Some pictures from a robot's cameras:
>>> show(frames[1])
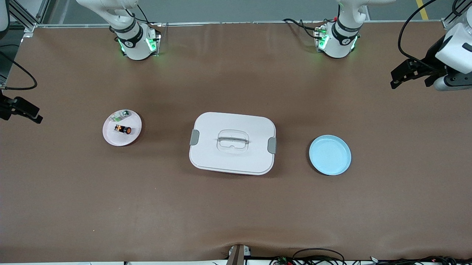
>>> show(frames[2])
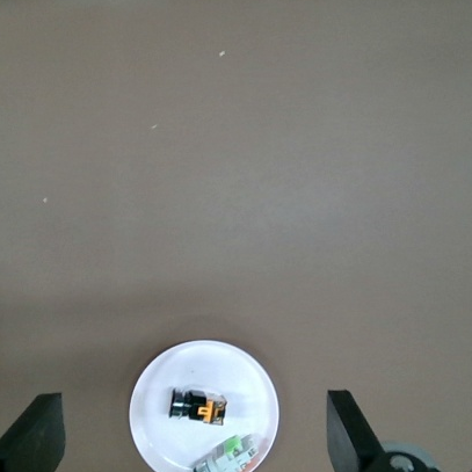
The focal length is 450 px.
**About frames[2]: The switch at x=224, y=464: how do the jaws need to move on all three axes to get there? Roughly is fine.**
1 centimeter right / 25 centimeters down / 34 centimeters forward

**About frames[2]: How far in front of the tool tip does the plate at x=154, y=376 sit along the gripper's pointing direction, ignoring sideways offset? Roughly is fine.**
Roughly 38 centimeters

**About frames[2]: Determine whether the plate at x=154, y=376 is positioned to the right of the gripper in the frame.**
No

